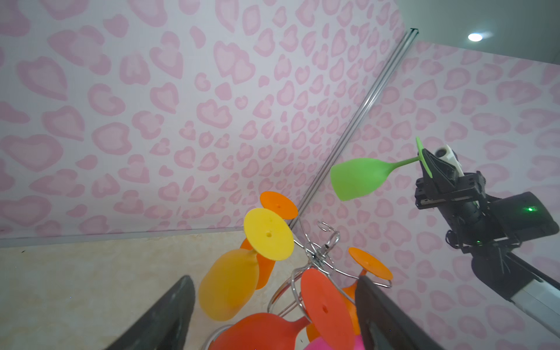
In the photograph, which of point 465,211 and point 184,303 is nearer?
point 184,303

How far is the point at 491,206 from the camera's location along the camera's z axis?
0.37 m

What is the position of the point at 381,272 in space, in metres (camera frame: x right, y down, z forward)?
(0.178, 0.149, 0.319)

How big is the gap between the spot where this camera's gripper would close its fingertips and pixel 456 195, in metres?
0.42

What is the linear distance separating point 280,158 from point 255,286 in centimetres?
51.0

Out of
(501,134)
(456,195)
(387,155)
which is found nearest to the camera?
(456,195)

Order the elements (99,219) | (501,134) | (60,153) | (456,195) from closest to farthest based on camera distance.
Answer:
(456,195) < (60,153) < (99,219) < (501,134)

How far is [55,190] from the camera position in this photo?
0.41m

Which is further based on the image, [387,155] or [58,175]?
[387,155]

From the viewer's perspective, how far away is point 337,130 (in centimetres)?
87.6

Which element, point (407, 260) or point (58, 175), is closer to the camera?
point (58, 175)

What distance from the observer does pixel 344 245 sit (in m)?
0.87

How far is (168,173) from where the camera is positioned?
0.54 metres

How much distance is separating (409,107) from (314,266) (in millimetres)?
769

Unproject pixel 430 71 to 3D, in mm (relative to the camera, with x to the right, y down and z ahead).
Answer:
(592, -360, 730)

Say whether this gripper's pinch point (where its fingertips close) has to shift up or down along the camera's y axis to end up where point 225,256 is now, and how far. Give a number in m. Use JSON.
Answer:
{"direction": "down", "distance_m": 0.067}

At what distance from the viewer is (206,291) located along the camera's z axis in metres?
0.29

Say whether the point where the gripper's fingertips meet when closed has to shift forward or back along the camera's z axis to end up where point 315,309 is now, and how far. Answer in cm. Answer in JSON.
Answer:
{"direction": "forward", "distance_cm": 9.4}

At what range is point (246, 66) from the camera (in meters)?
0.52

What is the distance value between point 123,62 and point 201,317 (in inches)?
20.99

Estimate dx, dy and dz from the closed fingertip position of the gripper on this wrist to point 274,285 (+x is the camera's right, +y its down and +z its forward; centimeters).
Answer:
(0.8, 29.2, 55.5)

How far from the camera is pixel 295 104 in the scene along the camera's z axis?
67.0 cm

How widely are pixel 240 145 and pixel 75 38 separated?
0.40 meters

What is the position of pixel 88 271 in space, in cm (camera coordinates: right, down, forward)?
(-39.4, 19.3, 41.8)

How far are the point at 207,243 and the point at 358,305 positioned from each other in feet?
2.07

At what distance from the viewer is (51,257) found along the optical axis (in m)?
0.41

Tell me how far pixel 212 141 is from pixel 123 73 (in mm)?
236
